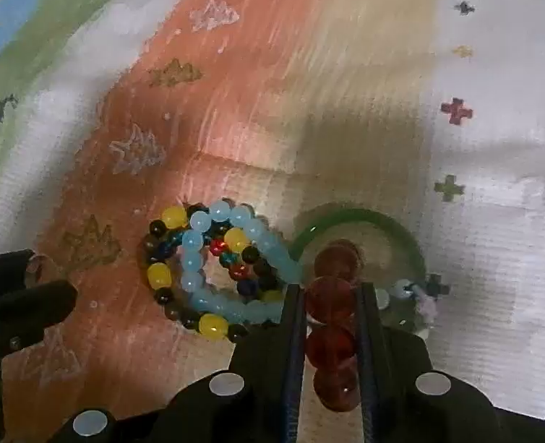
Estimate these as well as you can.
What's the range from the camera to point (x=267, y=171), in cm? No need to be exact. 26
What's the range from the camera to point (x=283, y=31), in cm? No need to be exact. 30
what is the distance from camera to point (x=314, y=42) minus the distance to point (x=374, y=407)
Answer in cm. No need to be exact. 22
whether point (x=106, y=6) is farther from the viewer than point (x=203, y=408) Yep.
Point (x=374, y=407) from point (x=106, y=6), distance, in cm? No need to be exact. 39
